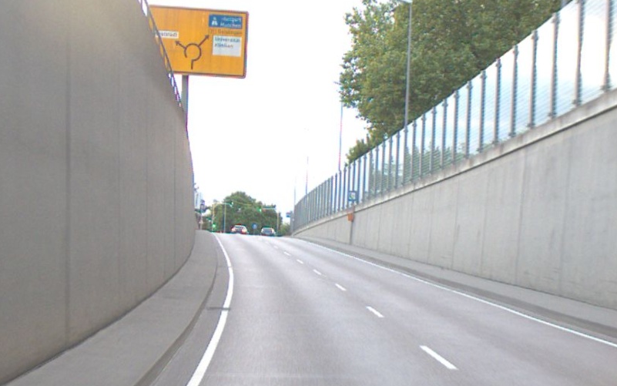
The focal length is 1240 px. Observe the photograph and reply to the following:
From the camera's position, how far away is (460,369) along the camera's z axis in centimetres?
1579

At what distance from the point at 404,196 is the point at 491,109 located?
54.3ft

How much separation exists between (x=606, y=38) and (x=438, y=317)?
26.1 ft

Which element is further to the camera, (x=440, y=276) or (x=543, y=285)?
(x=440, y=276)

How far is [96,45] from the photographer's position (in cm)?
1655

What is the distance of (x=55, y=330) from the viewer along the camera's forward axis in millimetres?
13288

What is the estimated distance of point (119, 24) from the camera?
1901 centimetres

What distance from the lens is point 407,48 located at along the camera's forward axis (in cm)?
7224

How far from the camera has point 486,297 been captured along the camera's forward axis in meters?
32.1

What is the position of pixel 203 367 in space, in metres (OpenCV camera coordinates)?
(-1.28, 2.03, 15.21)

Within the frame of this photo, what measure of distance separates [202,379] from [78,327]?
191cm

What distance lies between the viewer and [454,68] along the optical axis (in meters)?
70.9

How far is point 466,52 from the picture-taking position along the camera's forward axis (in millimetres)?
71336

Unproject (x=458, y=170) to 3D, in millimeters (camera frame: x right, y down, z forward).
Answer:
(5450, -757, 45032)

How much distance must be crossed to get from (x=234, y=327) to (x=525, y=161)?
51.7 ft

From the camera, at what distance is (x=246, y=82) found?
145ft

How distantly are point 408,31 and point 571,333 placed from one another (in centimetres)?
5130

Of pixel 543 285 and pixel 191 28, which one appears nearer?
pixel 543 285

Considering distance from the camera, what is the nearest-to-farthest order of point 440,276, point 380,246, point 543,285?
1. point 543,285
2. point 440,276
3. point 380,246

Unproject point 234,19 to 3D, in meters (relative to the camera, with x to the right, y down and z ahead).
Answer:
(-2.59, -5.84, 44.32)

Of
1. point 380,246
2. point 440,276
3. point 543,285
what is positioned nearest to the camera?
point 543,285

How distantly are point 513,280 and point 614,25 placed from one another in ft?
29.6
